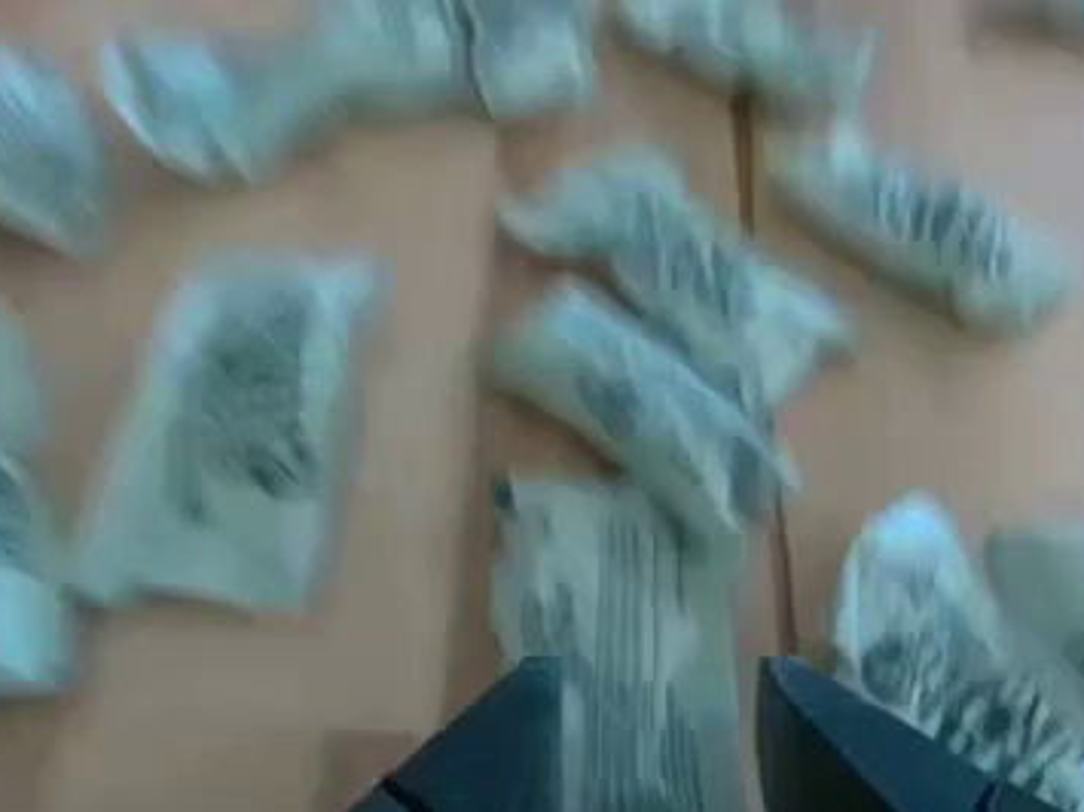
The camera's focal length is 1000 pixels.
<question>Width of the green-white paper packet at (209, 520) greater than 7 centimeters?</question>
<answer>No.</answer>
